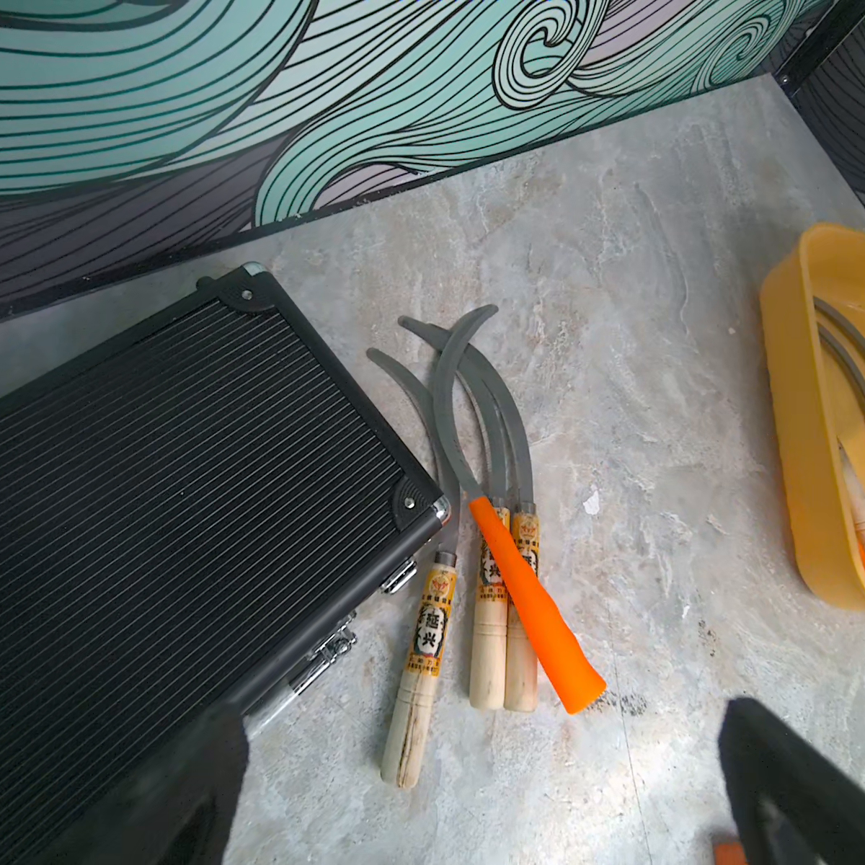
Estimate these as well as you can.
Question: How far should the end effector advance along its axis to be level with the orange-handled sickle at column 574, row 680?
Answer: 152 millimetres

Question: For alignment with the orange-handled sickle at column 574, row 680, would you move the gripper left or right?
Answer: right

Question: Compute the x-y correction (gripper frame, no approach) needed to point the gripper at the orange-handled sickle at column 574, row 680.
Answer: right: 60 millimetres, then down: 182 millimetres

